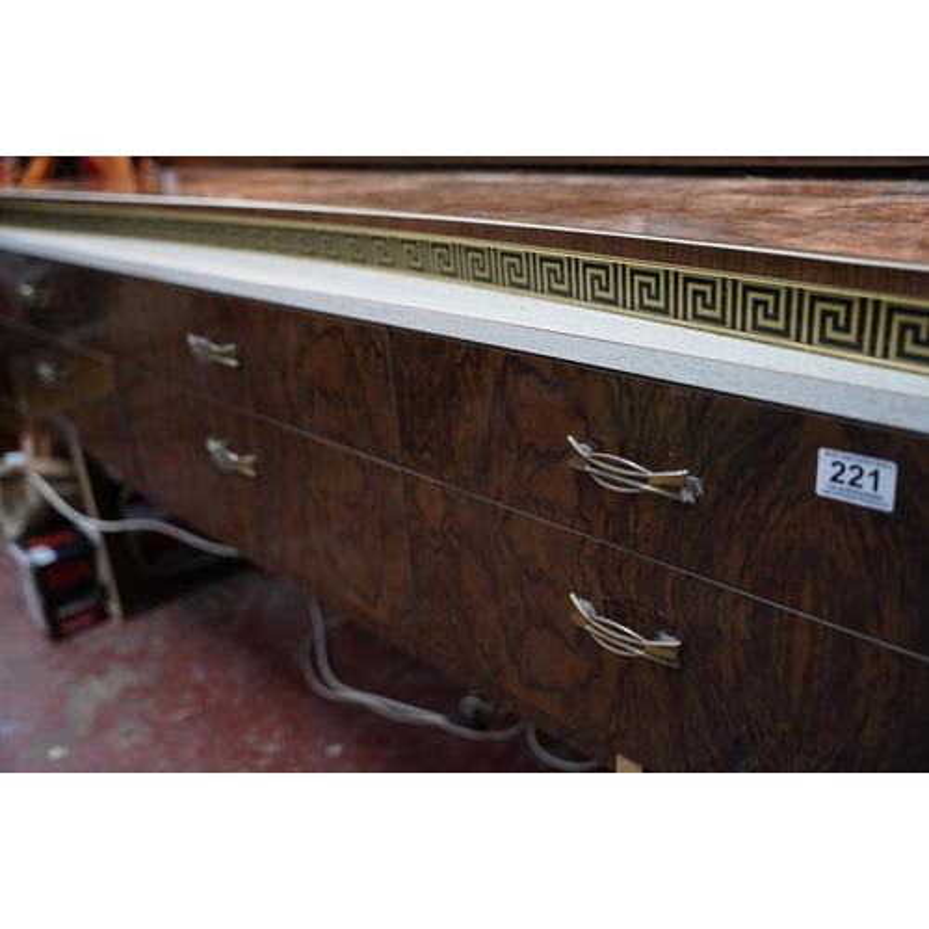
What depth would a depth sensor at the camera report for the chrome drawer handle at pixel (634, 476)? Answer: about 42.1in
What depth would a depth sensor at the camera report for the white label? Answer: about 38.0in
